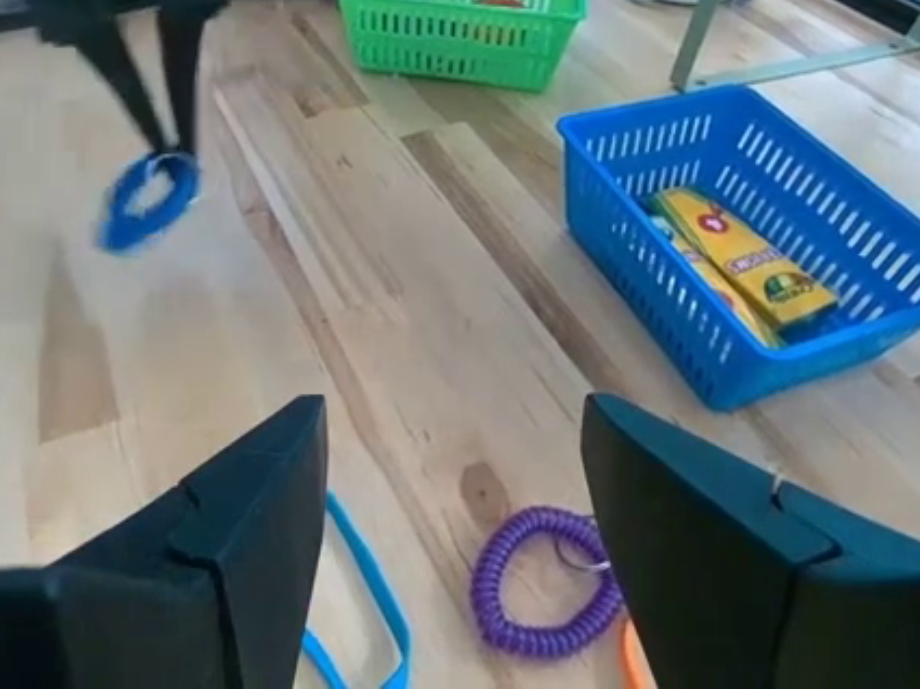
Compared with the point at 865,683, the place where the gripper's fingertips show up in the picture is higher.
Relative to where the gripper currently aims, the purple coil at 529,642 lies 2.9 cm to the right and 12.2 cm down.
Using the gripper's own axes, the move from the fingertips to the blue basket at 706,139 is 14.7 cm to the right, 0.4 cm up and 27.5 cm forward.
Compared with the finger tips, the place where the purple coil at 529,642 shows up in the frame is lower.
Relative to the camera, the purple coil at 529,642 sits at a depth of 21.9 cm.
